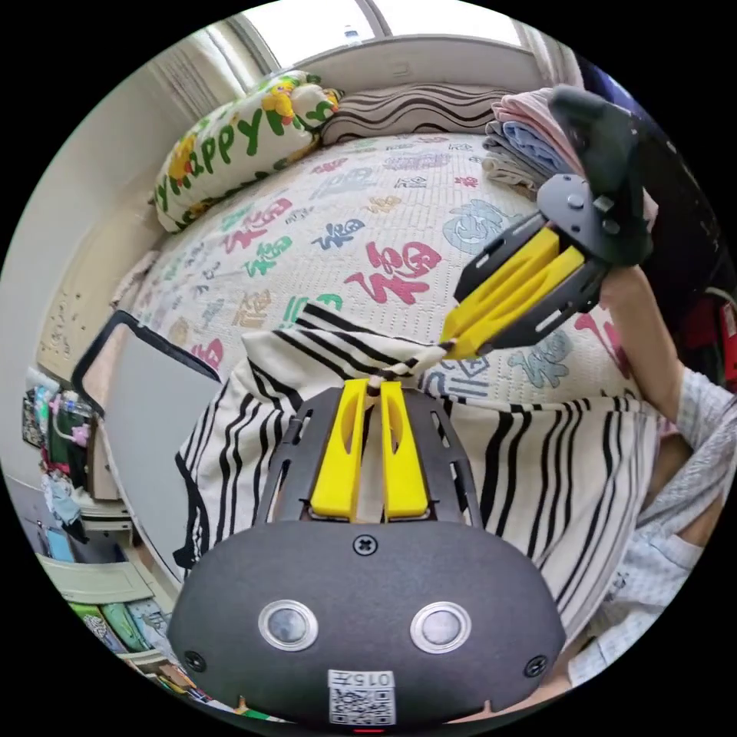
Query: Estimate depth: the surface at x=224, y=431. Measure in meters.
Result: approximately 0.227 m
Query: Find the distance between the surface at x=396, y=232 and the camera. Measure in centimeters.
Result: approximately 28.5 cm
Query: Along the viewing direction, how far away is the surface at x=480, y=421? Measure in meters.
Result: approximately 0.177 m
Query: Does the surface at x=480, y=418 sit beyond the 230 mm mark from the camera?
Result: no
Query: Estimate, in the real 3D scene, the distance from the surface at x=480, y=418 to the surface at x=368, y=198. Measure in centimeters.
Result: approximately 42.7 cm
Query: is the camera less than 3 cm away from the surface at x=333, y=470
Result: no
